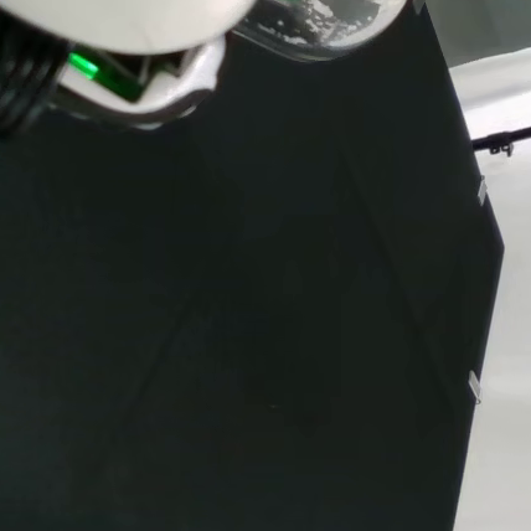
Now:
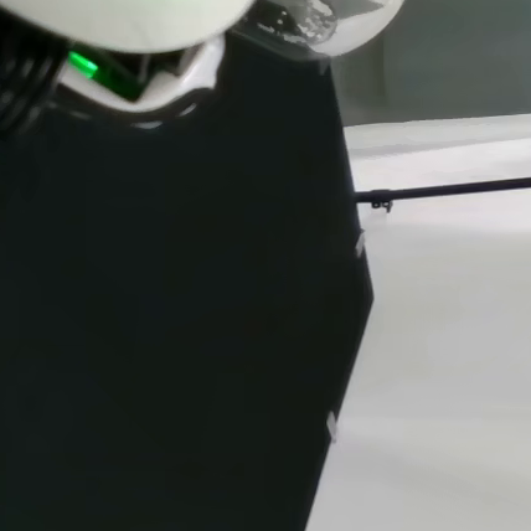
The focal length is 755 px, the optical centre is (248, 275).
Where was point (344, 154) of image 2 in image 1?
[453, 99]
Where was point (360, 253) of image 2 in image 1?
[483, 201]
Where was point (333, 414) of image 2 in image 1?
[474, 374]
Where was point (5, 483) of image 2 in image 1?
[140, 462]
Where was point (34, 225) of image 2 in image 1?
[135, 200]
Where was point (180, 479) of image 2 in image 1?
[318, 450]
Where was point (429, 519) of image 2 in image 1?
out of view
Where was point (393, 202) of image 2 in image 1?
[514, 144]
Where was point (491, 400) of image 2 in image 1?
out of view
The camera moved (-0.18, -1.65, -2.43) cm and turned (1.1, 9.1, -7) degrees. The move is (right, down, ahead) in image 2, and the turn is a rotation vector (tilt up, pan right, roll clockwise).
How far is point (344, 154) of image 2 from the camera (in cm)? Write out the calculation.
Same point in image 1: (453, 99)
Lens distortion: small
With the camera's turn undone = (453, 99) rotated by (-1.1, -9.1, 7) degrees = (346, 138)
Parallax in y = 138 - 154 = -16 px
Pixels from centre = 138 - 275 = -137 px
Depth = (focal length * move down - pixels from centre * move ahead) / parallax = (755 * (-1.65) - (-137) * (-2.43)) / (-16) = (-1245.75 - 332.91) / (-16) = -1578.66 / (-16) = 98.7 cm
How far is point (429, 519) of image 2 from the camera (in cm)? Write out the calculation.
Same point in image 1: out of view, so can't triangulate
Estimated depth ~ 84.1 cm
